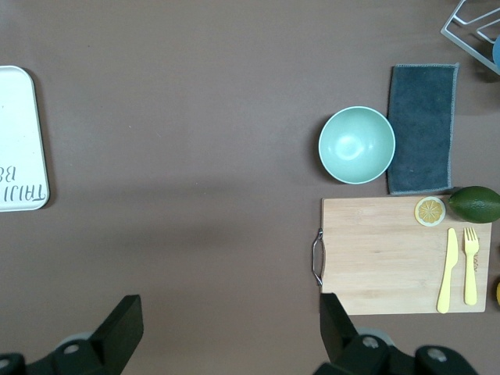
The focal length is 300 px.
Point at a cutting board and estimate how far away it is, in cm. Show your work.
Pixel: (384, 259)
Edge pixels: (406, 196), (406, 312)
Size in pixels = 312 − 196 = 116 px
Physical size ≈ 23.5 cm
Depth = focal length × physical size ÷ size in pixels = 300 × 23.5 ÷ 116 = 60.8 cm
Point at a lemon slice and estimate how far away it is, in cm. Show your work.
Pixel: (430, 208)
Edge pixels: (415, 211), (444, 211)
Size in pixels = 444 − 415 = 29 px
Physical size ≈ 5.7 cm
Depth = focal length × physical size ÷ size in pixels = 300 × 5.7 ÷ 29 = 59.0 cm
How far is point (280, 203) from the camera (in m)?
0.585
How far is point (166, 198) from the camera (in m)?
0.583
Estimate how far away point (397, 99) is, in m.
0.559
